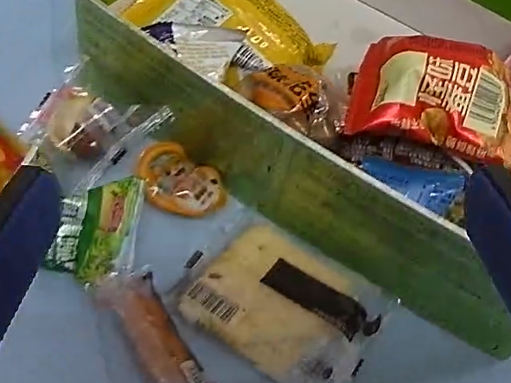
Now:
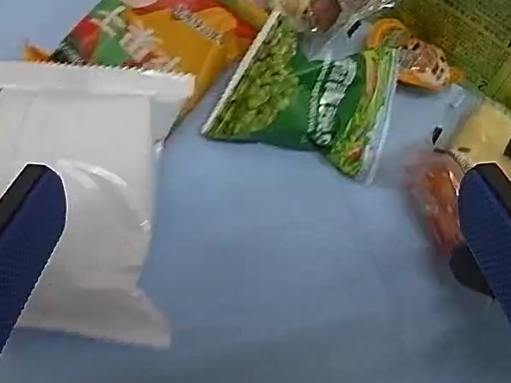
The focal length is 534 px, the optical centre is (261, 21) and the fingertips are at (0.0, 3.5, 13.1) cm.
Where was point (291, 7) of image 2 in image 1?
[54, 140]
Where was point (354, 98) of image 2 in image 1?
[89, 231]
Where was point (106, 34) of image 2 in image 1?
out of view
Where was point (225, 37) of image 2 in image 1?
out of view
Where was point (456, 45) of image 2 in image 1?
[230, 166]
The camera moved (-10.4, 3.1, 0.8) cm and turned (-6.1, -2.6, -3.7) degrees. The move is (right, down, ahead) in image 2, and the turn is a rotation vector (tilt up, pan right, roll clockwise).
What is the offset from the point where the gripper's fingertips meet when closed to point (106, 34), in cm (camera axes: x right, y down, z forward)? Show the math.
In image 1: out of view, so can't triangulate
Depth by eye ≈ 21.4 cm
Right of the camera ≈ -6.4 cm
Down from the camera ≈ 0.5 cm
Offset = (right, down, depth) - fingertips = (-6.4, 0.5, 21.4) - (0.0, 3.5, 13.1) = (-6.4, -3.0, 8.3) cm
If I closed now, would that point be between the fingertips? no
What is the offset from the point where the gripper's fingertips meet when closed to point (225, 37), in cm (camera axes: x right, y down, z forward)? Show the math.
In image 1: out of view, so can't triangulate
Depth by eye ≈ 22.5 cm
Right of the camera = (x - centre x) · depth / focal length = (225 - 261) · 22.5 / 534 = -1.5 cm
Down from the camera = (y - centre y) · depth / focal length = (37 - 21) · 22.5 / 534 = 0.7 cm
Offset = (right, down, depth) - fingertips = (-1.5, 0.7, 22.5) - (0.0, 3.5, 13.1) = (-1.5, -2.8, 9.4) cm
If I closed now, would that point be between the fingertips? no
